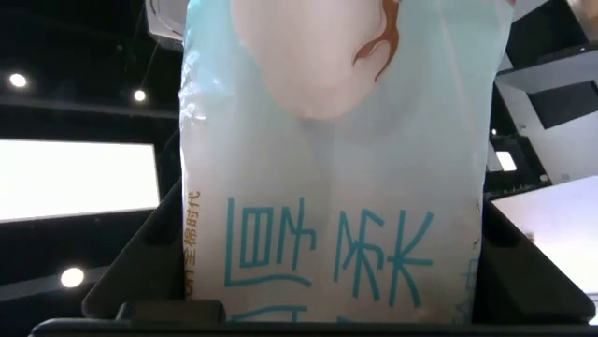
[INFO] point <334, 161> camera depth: 7.9 cm
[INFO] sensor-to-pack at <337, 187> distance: 7.9 cm
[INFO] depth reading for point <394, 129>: 7.9 cm
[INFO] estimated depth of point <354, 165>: 7.9 cm
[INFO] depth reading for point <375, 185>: 7.9 cm
